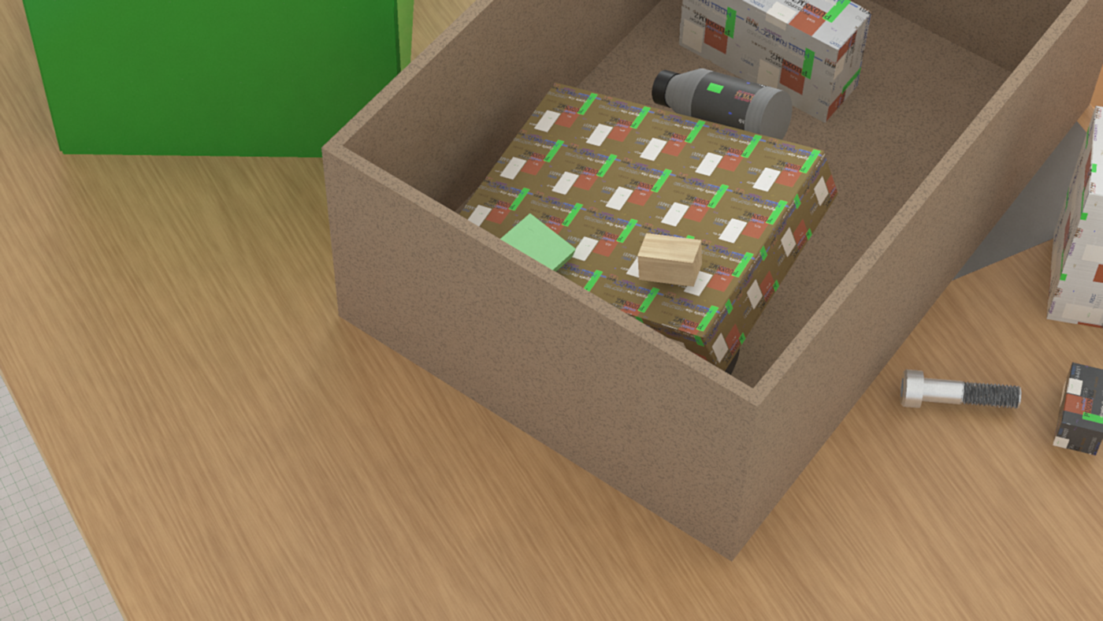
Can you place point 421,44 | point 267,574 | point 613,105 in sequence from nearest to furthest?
point 267,574, point 613,105, point 421,44

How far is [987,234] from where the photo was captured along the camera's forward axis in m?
1.94

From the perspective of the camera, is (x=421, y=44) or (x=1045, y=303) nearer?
(x=1045, y=303)

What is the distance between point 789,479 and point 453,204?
15.51 inches

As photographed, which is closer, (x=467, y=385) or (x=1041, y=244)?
(x=467, y=385)

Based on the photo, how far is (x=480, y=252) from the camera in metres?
1.66

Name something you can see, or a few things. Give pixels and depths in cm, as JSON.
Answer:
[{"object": "bolt", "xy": [955, 392], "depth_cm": 181.7}, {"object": "block", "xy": [670, 259], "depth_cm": 169.5}]

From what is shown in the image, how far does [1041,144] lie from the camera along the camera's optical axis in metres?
1.94

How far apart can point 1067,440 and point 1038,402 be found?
50 millimetres

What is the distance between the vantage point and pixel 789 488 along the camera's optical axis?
178.6 centimetres

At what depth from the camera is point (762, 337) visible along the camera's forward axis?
1.87 meters

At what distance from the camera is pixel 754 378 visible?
1846mm

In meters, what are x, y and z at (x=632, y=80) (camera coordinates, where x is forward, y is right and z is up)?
(2.040, 0.074, 0.212)

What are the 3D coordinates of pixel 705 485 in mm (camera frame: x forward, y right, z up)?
(1689, 118, -133)

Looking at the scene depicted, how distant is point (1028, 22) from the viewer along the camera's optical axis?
2.00 metres

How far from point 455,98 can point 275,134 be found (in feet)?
0.69

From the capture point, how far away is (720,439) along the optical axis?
5.347ft

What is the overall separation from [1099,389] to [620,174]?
0.43m
